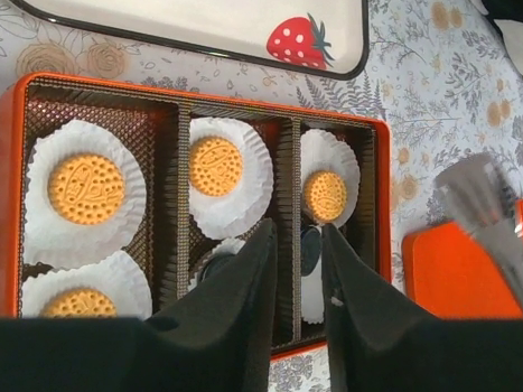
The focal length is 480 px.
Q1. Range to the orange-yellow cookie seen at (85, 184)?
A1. 32.4 centimeters.

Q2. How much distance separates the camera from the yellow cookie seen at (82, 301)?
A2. The depth is 31.8 centimeters.

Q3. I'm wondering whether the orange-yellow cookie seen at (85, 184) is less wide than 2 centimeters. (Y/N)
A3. N

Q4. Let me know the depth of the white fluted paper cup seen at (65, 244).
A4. About 31.8 centimeters from the camera.

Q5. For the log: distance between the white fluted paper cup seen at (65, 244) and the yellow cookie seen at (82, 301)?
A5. It's about 4.0 centimeters.

